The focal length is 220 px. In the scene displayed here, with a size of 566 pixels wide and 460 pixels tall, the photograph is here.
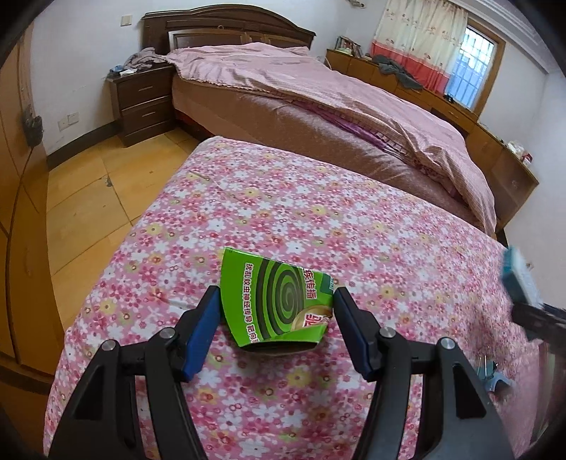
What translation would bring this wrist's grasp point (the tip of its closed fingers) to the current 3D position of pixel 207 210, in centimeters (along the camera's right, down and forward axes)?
(-5.9, -5.3, 3.8)

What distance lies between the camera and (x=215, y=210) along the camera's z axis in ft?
0.559

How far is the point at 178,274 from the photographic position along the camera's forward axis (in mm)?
128

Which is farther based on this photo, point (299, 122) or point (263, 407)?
point (299, 122)

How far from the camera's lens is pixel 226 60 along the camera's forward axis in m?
1.087

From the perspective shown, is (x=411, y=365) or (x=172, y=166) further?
(x=172, y=166)

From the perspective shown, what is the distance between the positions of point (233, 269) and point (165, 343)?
5.5cm

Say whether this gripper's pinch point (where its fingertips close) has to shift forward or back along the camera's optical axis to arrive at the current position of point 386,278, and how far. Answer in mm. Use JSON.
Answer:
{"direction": "forward", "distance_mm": 26}

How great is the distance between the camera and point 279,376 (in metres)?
0.100

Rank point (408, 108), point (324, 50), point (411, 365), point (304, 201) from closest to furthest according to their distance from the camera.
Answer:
point (411, 365) < point (304, 201) < point (408, 108) < point (324, 50)

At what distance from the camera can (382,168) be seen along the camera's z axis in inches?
24.56

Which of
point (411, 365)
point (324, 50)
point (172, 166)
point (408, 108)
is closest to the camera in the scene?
point (411, 365)

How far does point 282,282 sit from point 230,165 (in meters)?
0.148

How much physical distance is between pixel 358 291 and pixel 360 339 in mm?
74

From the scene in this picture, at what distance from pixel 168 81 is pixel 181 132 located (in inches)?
16.29

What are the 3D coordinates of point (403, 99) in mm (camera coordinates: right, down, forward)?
(1605, -1745, 2094)

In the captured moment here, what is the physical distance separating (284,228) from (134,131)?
5.059 feet

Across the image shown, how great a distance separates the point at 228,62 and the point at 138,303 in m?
1.489

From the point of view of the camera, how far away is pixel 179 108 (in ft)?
3.793

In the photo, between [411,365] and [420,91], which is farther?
[420,91]

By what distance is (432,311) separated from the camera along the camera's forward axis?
14.1 cm

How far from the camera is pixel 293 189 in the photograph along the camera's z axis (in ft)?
0.672

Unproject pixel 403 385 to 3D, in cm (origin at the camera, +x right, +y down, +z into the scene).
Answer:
(3.8, 4.7, 4.7)

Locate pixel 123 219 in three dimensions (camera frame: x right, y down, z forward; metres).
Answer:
(-0.712, -0.064, 0.808)

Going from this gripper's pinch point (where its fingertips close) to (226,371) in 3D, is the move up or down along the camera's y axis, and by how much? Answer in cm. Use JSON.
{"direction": "down", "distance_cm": 3.8}

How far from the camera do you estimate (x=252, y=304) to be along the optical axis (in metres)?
0.107

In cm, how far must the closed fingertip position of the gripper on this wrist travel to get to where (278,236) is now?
4.7
